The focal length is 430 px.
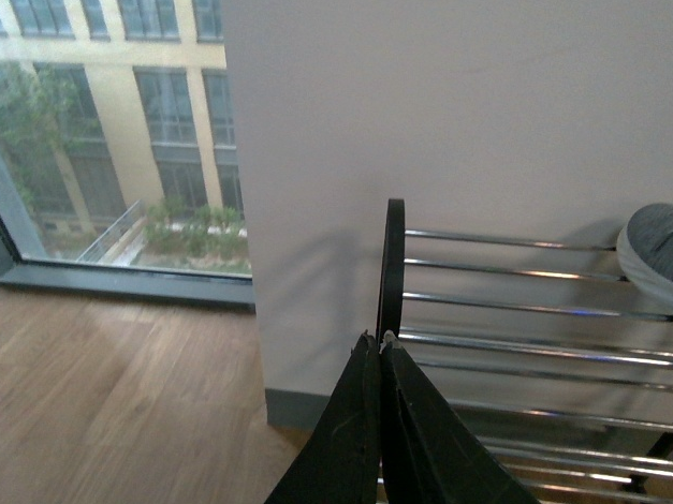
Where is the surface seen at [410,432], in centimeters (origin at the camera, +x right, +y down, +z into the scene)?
(1.2, 3.0, 7.0)

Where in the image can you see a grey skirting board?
(301, 408)

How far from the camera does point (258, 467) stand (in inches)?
29.68

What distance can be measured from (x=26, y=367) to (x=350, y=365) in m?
1.159

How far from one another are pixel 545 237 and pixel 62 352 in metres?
1.064

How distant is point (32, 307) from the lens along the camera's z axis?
1.159 m

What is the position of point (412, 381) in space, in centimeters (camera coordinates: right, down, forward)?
(1.4, 2.4, 7.9)

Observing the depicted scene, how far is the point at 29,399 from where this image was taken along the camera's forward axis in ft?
2.913

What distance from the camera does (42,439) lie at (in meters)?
0.808

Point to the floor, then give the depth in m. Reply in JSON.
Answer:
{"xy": [113, 402], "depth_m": 0.878}

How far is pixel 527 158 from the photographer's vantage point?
1.506 feet

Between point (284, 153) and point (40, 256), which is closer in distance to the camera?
point (284, 153)

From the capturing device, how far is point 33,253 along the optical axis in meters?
1.204

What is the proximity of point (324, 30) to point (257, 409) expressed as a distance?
2.337ft

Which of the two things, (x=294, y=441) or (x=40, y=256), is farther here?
(x=40, y=256)

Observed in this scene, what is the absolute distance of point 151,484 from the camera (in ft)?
2.386

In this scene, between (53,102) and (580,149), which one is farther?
(53,102)

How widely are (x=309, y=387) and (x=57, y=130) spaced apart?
81.7 centimetres

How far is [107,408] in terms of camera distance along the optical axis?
2.839ft

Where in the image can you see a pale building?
[113, 91]
